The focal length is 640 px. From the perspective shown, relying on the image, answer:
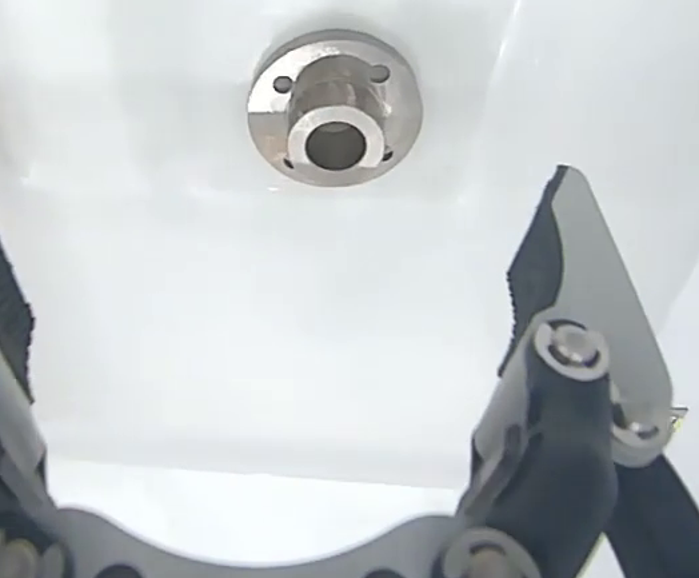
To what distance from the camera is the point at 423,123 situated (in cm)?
21.4

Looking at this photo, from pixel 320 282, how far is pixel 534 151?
96 mm

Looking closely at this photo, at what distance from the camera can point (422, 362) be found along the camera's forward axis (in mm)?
307

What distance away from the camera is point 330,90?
185 millimetres

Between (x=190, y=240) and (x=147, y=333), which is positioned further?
(x=147, y=333)

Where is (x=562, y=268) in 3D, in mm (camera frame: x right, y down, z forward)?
(33, -3, 106)

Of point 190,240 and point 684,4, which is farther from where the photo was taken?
point 190,240

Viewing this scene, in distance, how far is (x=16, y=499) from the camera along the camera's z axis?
7.0cm

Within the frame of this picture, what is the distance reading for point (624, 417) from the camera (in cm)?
9.0

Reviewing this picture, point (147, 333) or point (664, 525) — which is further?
point (147, 333)

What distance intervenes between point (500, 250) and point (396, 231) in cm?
4.1

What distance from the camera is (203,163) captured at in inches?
8.67

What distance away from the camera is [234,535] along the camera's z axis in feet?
1.397

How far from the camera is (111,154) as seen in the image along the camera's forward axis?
0.215 meters

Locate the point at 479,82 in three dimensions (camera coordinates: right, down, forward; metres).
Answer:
(0.042, -0.066, 0.204)

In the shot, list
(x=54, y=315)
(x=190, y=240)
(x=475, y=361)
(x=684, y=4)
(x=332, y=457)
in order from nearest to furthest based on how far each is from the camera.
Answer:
(x=684, y=4) < (x=190, y=240) < (x=54, y=315) < (x=475, y=361) < (x=332, y=457)

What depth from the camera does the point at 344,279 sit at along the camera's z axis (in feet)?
0.873

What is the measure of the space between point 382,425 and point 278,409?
2.09 inches

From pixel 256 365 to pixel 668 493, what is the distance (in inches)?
8.97

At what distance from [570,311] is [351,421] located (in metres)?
0.248

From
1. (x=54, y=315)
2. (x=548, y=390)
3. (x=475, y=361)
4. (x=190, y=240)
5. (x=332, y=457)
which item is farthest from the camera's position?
(x=332, y=457)

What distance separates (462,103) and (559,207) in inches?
4.14

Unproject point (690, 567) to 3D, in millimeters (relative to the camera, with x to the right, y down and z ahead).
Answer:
(38, 31, 84)
